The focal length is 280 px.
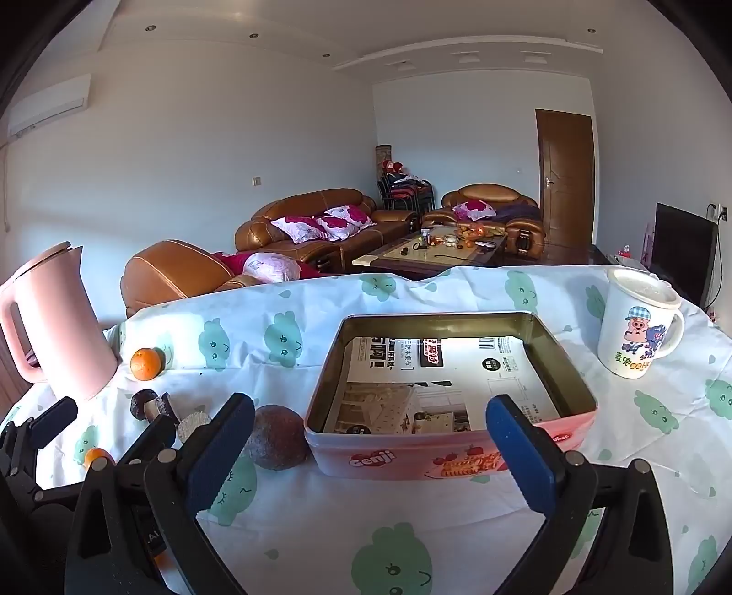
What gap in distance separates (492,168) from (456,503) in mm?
4452

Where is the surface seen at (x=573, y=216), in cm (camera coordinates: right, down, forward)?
(307.5, -149.0, 321.6)

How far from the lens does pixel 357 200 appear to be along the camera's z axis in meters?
3.515

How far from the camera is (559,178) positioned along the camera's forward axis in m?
3.082

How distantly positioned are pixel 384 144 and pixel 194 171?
128.71 inches

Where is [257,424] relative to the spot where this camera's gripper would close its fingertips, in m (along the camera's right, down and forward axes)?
(-0.075, 0.036, 0.038)

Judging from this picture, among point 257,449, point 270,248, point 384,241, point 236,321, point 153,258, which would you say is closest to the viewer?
point 257,449

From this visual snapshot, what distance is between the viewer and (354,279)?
1.080ft

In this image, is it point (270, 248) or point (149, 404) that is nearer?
point (149, 404)

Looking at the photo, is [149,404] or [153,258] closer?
[149,404]

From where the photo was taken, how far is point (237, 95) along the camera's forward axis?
1.970m

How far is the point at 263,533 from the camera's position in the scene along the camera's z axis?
128 mm

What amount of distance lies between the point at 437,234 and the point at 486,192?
1940mm

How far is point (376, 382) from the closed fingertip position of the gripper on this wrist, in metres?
0.132

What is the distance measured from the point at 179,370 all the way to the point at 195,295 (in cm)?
84.4

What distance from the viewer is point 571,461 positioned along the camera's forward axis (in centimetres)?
5.6

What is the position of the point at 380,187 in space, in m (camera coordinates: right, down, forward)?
(0.172, -1.970, 4.024)

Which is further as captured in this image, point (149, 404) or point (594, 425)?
point (149, 404)

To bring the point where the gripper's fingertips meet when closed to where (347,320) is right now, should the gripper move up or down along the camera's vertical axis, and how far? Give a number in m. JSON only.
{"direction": "up", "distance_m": 0.031}

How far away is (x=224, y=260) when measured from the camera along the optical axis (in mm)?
1407

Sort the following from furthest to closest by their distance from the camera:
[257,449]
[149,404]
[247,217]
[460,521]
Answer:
[247,217]
[149,404]
[257,449]
[460,521]

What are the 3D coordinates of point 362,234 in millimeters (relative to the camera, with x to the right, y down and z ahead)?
(-67, -815, 2767)

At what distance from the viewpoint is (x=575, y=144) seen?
269.3cm

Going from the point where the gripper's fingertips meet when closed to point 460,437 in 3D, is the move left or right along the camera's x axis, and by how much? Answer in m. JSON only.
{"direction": "right", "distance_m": 0.051}

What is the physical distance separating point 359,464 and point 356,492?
23 millimetres

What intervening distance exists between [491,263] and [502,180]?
2.721 m

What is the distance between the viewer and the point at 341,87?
3.114 meters
